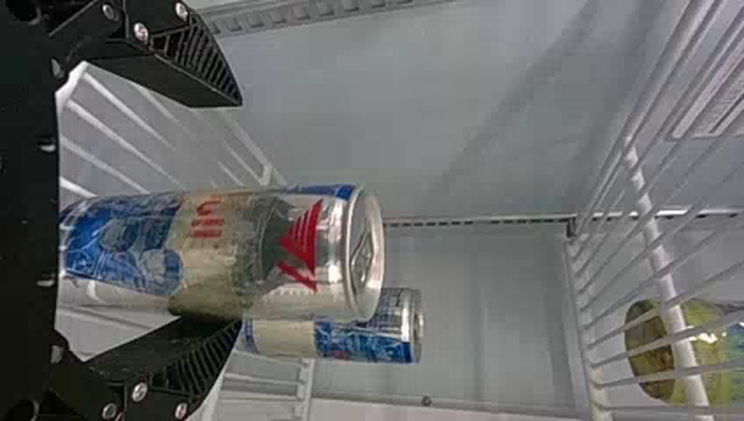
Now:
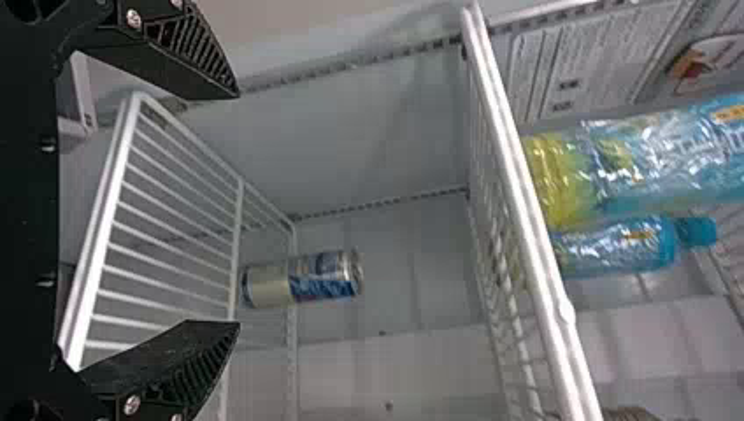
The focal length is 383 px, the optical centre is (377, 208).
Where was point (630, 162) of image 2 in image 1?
out of view
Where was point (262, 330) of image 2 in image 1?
[268, 367]
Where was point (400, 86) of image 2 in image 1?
[545, 43]
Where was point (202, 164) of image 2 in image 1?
[218, 133]
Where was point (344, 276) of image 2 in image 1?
[401, 333]
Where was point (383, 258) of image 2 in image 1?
[440, 297]
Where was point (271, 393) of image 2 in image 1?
out of view
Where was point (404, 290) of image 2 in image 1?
[464, 345]
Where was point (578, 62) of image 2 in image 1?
out of view
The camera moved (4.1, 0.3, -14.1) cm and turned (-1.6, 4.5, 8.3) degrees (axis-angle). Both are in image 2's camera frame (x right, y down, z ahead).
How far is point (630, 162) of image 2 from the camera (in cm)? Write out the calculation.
Same point in image 1: out of view, so can't triangulate
Estimated depth ≈ 21.8 cm
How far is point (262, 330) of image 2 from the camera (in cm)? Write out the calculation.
Same point in image 1: (268, 367)
Lens distortion: small
With the camera's turn undone = (268, 367) rotated by (1.6, -4.5, -8.3) degrees = (260, 375)
Shift in y = 375 - 330 = 45 px
Pixels from centre = 375 - 208 = 167 px
Depth = (focal length * move down - pixels from centre * move ahead) / shift = (383 * 0.3 - 167 * (-14.1)) / 45 = (114.9 - (-2354.7)) / 45 = 2469.6 / 45 = 54.9 cm
